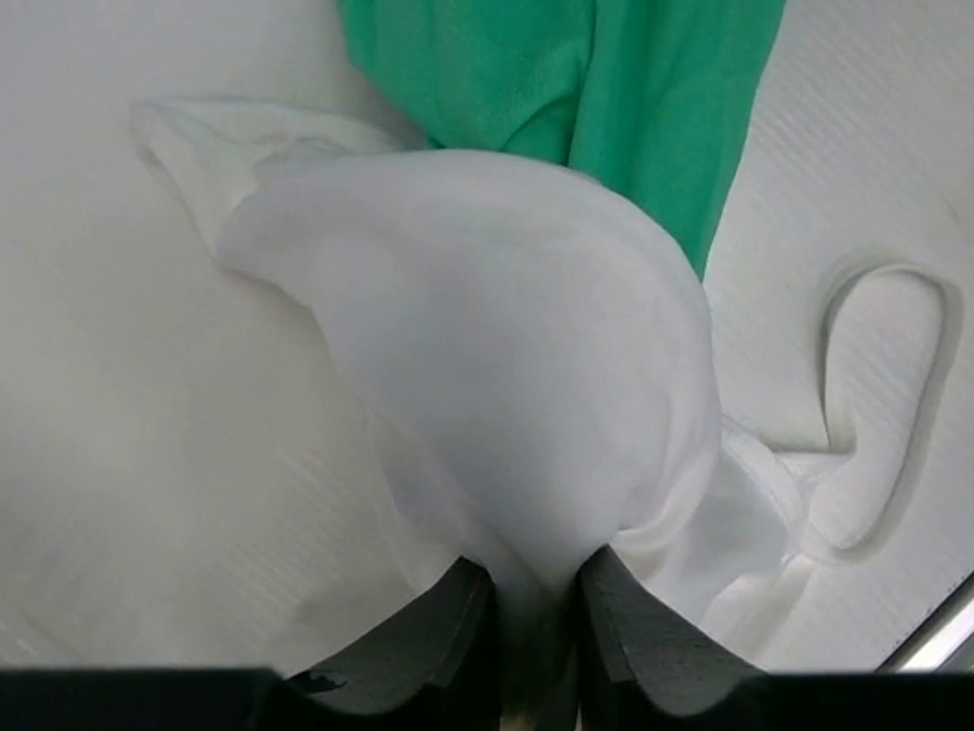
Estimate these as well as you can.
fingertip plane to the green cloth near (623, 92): 117 mm.
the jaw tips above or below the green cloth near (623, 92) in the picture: Below.
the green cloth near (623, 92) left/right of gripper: Right.
